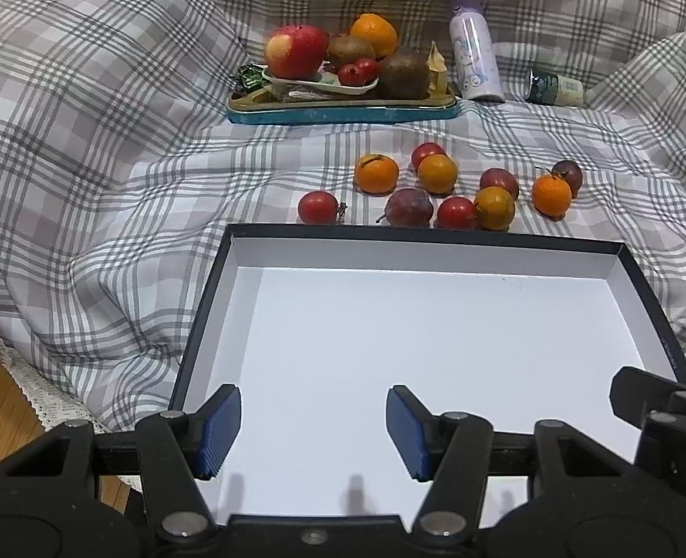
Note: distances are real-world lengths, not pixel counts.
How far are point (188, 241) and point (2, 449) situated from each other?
97.8cm

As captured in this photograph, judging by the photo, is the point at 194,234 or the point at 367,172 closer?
the point at 194,234

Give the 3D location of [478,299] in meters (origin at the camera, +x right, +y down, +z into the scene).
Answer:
(0.107, 0.016, 0.333)

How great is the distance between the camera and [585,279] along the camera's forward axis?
1.156 ft

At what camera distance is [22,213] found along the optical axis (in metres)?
0.350

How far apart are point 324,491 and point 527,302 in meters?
0.217

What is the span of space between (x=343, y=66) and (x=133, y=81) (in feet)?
0.862

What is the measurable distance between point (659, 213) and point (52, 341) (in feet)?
2.238

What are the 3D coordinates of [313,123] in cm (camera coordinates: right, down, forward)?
(-3.7, -20.3, 54.4)

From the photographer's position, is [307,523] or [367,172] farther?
[367,172]

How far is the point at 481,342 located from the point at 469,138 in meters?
0.307

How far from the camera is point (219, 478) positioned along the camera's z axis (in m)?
0.229

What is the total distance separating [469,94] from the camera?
1.945 feet

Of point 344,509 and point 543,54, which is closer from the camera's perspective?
point 344,509

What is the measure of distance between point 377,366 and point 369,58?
0.424 m

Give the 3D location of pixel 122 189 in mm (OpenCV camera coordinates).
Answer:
(-254, -106, 454)

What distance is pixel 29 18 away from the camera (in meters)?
0.348

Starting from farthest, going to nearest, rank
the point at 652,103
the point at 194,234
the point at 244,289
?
1. the point at 652,103
2. the point at 194,234
3. the point at 244,289

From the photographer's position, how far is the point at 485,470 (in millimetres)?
75

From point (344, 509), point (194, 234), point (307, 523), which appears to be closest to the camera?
point (307, 523)

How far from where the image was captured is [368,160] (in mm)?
409

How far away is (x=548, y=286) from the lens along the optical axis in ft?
1.132

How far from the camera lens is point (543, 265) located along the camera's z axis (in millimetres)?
345
